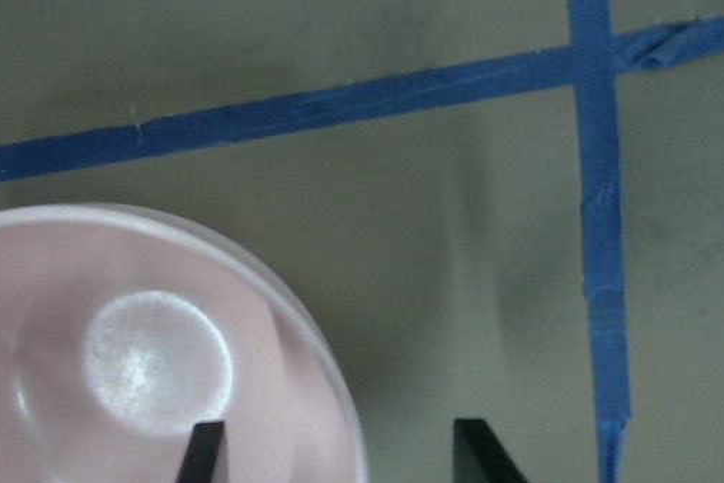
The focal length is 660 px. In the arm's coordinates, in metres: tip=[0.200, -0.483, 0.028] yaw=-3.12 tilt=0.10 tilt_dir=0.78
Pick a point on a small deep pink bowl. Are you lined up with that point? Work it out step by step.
Small deep pink bowl: at (27, 366)
Spot straight below the gripper: (339, 456)
Error right in the picture ≈ -0.091 m
Error up in the picture ≈ 0.010 m
Picture right, in the arm's axes = (cos(yaw), sin(yaw)) = (cos(-3.12), sin(-3.12)) = (-1.000, -0.022)
Picture up, in the arm's axes = (-sin(yaw), cos(yaw)) = (0.022, -1.000)
Move = error right × picture right + error up × picture up = -0.091 × (-1.000, -0.022) + 0.010 × (0.022, -1.000) = (0.091, -0.008) m
Goal = tip + move = (0.200, -0.483) + (0.091, -0.008) = (0.291, -0.491) m
Length of the move = √(0.091² + (-0.008)²) = 0.091 m
Lined up (within 0.02 m)? 0.091 ≥ 0.02, so no
